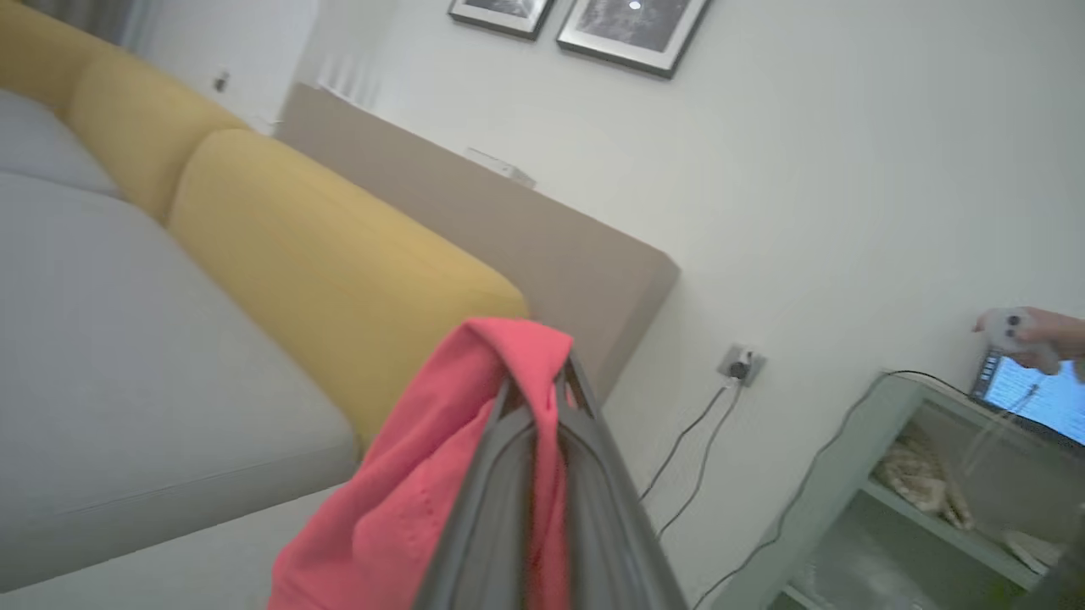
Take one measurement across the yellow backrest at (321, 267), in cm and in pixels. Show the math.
Physical size ≈ 40.1 cm
Endpoints: (260, 325), (388, 205)
Size in pixels = sqrt((388 - 260)^2 + (325 - 205)^2) = 175 px
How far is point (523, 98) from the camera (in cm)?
135.1
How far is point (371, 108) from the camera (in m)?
1.60
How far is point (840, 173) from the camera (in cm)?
100.9
